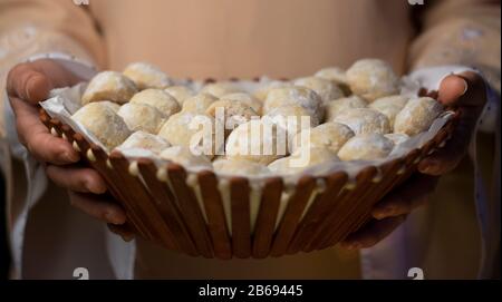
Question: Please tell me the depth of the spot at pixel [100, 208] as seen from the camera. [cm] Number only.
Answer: 75.2

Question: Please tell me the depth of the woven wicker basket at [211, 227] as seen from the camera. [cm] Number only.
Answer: 69.2

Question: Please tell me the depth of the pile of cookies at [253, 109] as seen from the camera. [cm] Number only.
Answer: 79.2

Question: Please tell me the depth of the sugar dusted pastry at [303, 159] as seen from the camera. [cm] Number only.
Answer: 69.4

